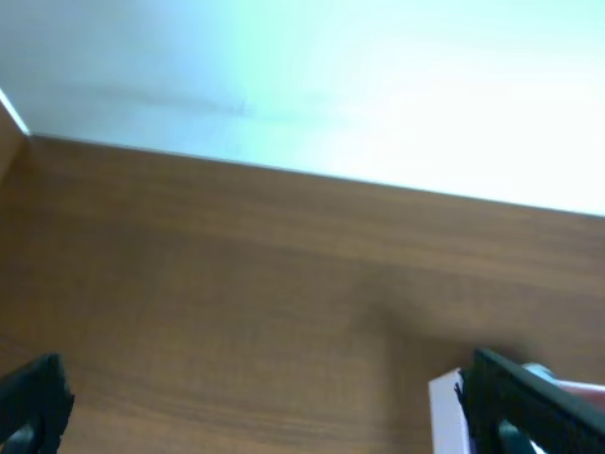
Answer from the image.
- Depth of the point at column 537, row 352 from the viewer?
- Somewhere near 0.604m.
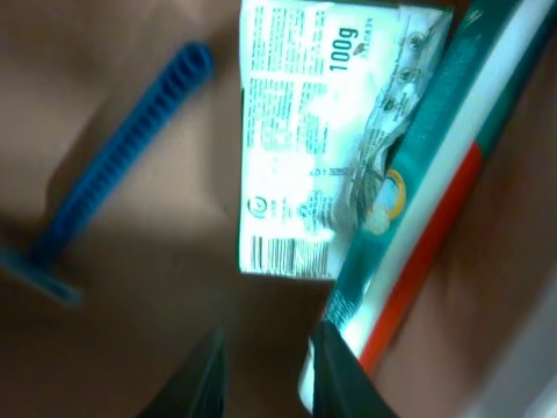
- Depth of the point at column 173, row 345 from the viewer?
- Somewhere near 0.176m.
